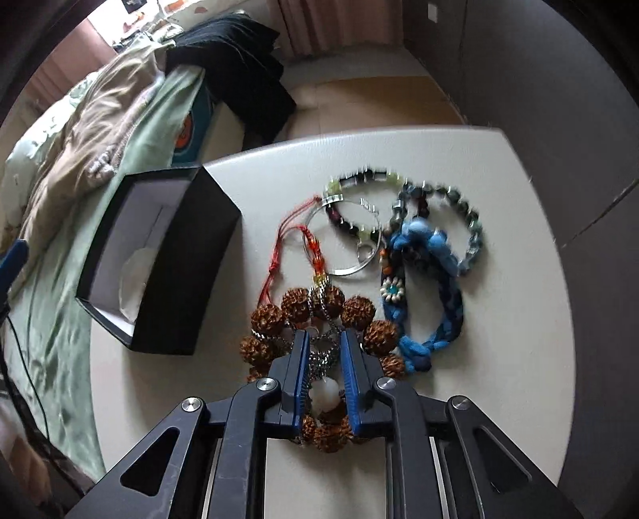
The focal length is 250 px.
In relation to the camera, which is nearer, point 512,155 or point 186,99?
point 512,155

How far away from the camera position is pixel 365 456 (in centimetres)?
11.7

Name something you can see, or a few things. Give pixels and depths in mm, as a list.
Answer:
- open box (187, 287): 142 mm
- table (499, 379): 113 mm

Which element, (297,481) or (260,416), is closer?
(260,416)

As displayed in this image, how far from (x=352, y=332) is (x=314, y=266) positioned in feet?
0.186

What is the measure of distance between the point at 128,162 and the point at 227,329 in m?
0.355

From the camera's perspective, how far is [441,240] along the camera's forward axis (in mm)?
112

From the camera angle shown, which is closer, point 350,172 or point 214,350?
point 214,350

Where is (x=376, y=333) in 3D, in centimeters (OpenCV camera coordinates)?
(2.6, 2.9, 11.8)

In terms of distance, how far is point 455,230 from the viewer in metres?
0.146

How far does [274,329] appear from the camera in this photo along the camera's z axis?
124 millimetres

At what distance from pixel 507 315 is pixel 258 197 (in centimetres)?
19.9

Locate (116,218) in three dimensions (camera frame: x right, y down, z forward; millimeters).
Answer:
(-181, -49, 155)

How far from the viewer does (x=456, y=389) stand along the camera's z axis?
11.9 centimetres

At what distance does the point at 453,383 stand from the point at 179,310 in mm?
174

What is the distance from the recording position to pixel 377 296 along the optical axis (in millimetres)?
145

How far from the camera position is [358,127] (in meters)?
0.772

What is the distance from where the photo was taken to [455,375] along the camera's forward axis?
0.121 m
